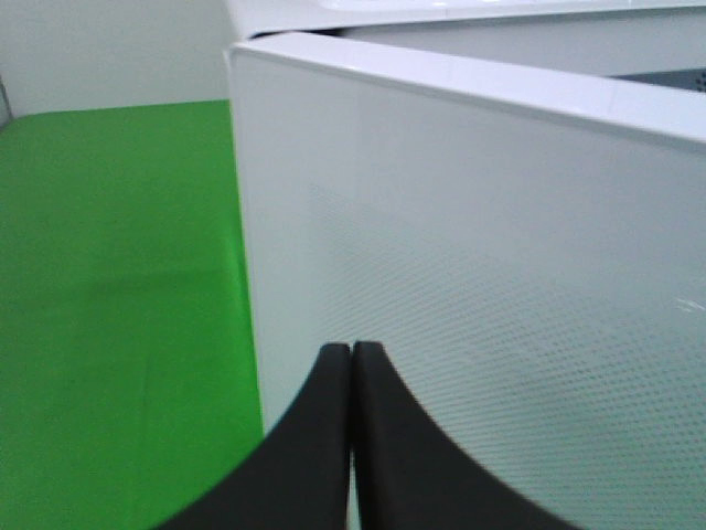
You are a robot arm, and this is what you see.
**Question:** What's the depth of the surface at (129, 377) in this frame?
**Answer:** It's roughly 436 millimetres from the lens.

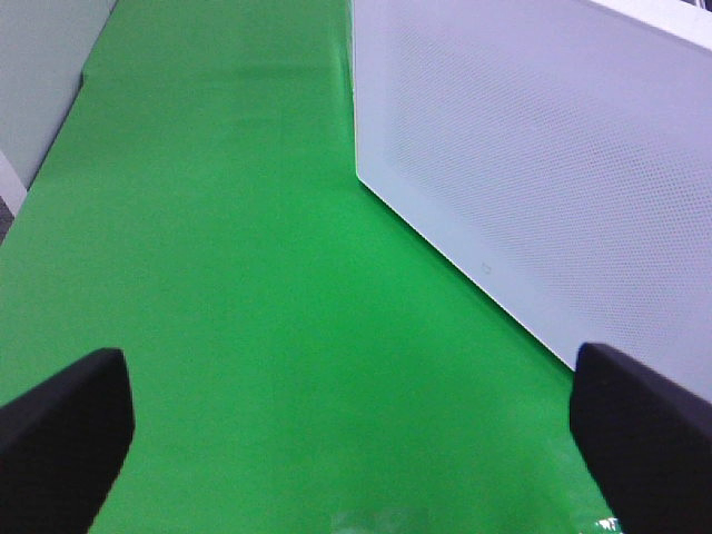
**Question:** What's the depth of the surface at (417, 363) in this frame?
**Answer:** It's roughly 428 millimetres from the lens.

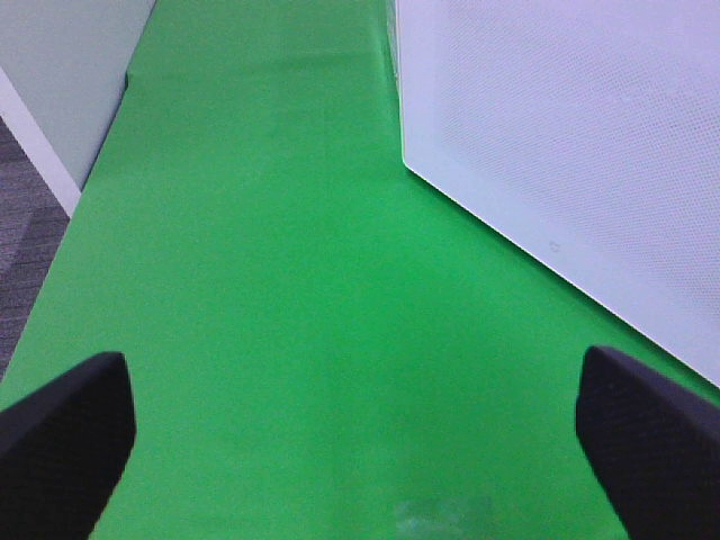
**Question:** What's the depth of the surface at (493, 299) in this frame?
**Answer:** It's roughly 406 millimetres from the lens.

